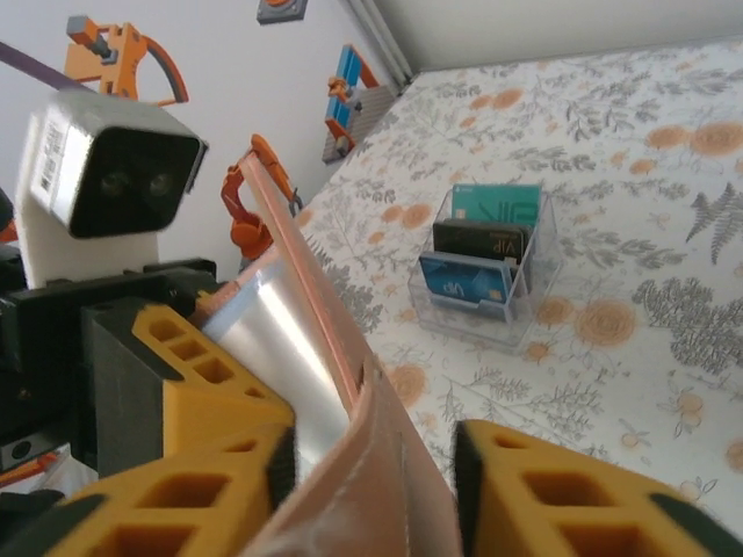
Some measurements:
Does the teal credit card at (x=512, y=203) measure wider than 0.8 inches across?
Yes

